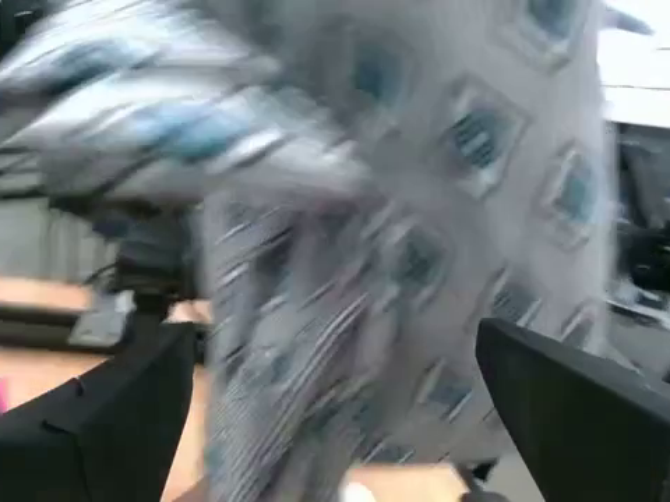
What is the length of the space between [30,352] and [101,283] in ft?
0.535

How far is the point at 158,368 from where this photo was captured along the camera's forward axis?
0.262ft

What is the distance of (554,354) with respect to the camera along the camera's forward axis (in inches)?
3.39

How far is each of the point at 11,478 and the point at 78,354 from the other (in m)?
0.566

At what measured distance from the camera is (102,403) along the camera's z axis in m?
0.062

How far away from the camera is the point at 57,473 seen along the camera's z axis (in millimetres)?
52

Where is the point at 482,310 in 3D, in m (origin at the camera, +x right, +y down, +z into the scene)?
(0.039, 0.016, 0.126)

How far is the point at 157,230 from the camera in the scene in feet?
1.700

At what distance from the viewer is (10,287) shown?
60.2cm

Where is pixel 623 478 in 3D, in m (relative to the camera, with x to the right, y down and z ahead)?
(0.042, 0.034, 0.069)

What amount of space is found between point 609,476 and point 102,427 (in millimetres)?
76

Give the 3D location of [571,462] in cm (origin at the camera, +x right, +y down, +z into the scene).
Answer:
(4.0, 3.6, 8.0)

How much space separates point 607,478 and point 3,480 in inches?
3.22

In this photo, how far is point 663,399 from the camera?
0.070 metres

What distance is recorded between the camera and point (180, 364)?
91 millimetres

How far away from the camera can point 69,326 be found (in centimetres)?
54.8

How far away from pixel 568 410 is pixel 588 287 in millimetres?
63
